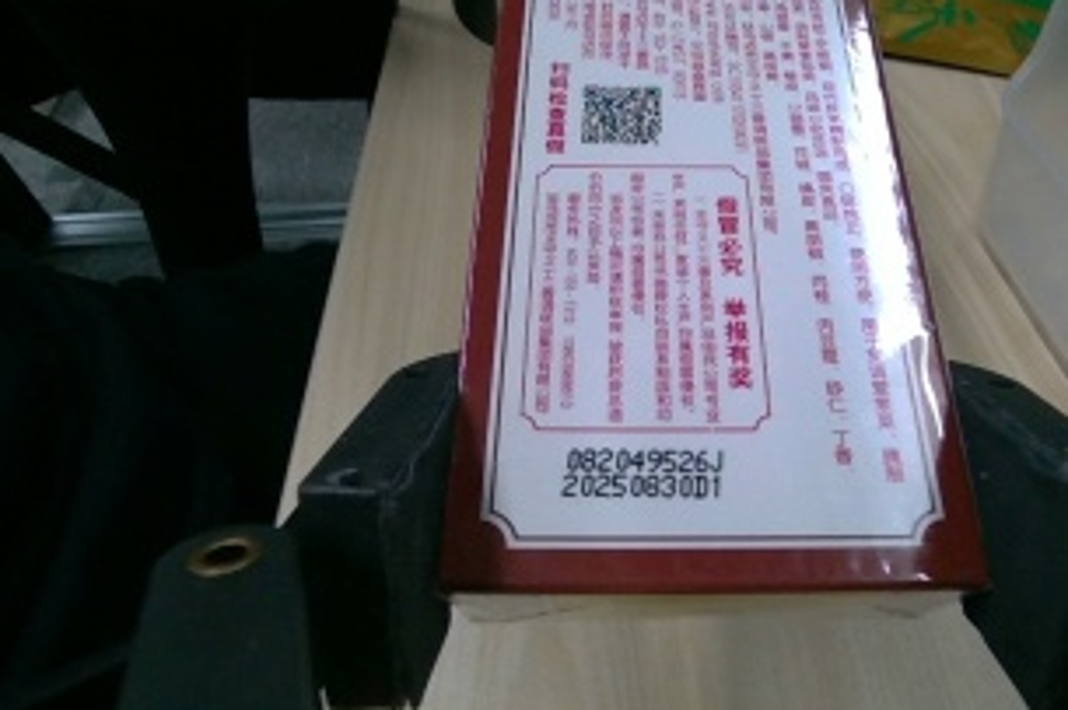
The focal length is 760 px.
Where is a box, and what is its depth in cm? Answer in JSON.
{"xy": [709, 463], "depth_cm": 7.5}
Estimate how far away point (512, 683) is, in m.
0.171
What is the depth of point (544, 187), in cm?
9.2
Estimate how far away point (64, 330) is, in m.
0.292
